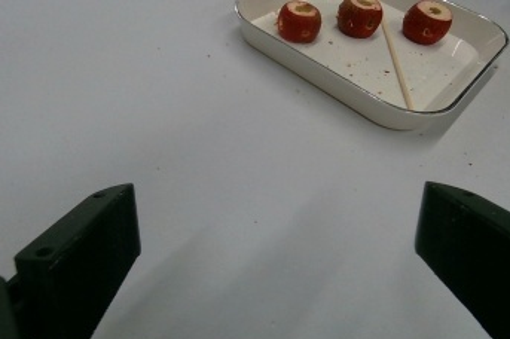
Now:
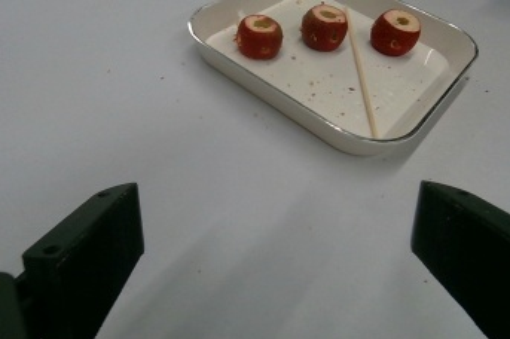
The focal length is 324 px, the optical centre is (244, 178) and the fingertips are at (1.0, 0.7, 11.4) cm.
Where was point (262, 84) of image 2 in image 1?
[305, 59]
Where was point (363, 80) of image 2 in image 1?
[397, 64]
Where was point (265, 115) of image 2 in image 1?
[306, 91]
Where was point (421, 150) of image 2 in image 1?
[455, 129]
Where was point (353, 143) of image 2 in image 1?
[394, 115]
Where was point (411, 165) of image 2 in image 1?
[445, 142]
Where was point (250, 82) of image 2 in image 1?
[293, 59]
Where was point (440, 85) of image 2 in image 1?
[471, 72]
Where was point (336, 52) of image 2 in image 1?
[371, 39]
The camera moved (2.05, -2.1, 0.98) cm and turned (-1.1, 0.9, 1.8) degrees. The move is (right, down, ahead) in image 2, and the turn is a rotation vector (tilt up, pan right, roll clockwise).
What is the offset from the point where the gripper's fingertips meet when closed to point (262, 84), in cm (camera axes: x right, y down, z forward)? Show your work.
Same point in image 1: (305, 59)
Lens distortion: small
Corrected for the turn = (305, 59) rotated by (1.1, -0.9, -1.8) degrees = (296, 50)
Parallax in x = 296 - 262 = 34 px
Pixels from centre = 296 - 244 = 52 px
Depth = (focal length * move right - pixels from centre * move ahead) / parallax = (324 * 2.05 - 52 * 0.98) / 34 = (664.2 - 50.96) / 34 = 613.24 / 34 = 18.0 cm
Right of the camera = (x - centre x) * depth / focal length = (262 - 244) * 18.0 / 324 = 1.0 cm
Down from the camera = (y - centre y) * depth / focal length = (84 - 178) * 18.0 / 324 = -5.2 cm
From the fingertips = (right, down, depth) - fingertips = (1.0, -5.2, 18.0) - (1.0, 0.7, 11.4) = (0.0, -5.9, 6.6) cm
Between the fingers? no
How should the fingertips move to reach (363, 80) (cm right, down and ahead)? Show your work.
Same point in image 1: (397, 64)
Lens distortion: small
Corrected for the turn = (397, 64) rotated by (1.1, -0.9, -1.8) degrees = (388, 53)
Parallax in y = 53 - 80 = -27 px
Pixels from centre = 53 - 178 = -125 px
Depth = (focal length * move down - pixels from centre * move ahead) / parallax = (324 * (-2.1) - (-125) * 0.98) / (-27) = (-680.4 - (-122.5)) / (-27) = -557.9 / (-27) = 20.7 cm
Right of the camera = (x - centre x) * depth / focal length = (363 - 244) * 20.7 / 324 = 7.6 cm
Down from the camera = (y - centre y) * depth / focal length = (80 - 178) * 20.7 / 324 = -6.3 cm
From the fingertips = (right, down, depth) - fingertips = (7.6, -6.3, 20.7) - (1.0, 0.7, 11.4) = (6.6, -7.0, 9.3) cm
Between the fingers? no
